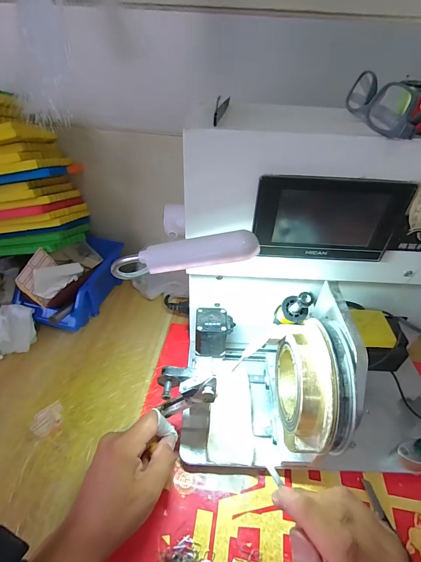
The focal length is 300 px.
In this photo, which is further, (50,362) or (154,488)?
(50,362)

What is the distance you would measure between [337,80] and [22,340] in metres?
0.617

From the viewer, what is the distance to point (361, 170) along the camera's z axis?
26.0 centimetres

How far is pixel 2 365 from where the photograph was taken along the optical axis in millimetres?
467

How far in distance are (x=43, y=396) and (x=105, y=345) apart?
11.2cm

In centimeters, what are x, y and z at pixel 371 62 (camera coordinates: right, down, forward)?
(21.5, -29.1, 39.9)

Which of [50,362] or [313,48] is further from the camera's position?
[50,362]

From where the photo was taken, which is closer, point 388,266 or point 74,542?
point 74,542

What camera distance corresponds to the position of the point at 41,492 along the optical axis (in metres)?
0.341

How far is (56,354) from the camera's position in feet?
1.594

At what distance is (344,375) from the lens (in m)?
0.243

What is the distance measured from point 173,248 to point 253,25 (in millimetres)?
352

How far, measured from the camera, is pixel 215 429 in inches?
14.61

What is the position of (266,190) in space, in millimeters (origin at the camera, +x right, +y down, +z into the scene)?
(50, -81, 266)

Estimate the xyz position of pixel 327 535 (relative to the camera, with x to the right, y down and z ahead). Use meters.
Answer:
(0.073, 0.159, 0.187)

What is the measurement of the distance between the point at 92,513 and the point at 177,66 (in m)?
0.491

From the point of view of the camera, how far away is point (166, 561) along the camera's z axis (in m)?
0.300

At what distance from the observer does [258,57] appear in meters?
0.407

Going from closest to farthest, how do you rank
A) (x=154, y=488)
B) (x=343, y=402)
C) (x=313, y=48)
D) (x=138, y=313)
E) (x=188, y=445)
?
(x=343, y=402)
(x=154, y=488)
(x=188, y=445)
(x=313, y=48)
(x=138, y=313)

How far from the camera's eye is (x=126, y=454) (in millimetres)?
287

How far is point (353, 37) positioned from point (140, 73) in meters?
0.282

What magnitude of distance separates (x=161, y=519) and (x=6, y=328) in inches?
14.08

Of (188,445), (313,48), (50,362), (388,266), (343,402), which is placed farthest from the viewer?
(50,362)
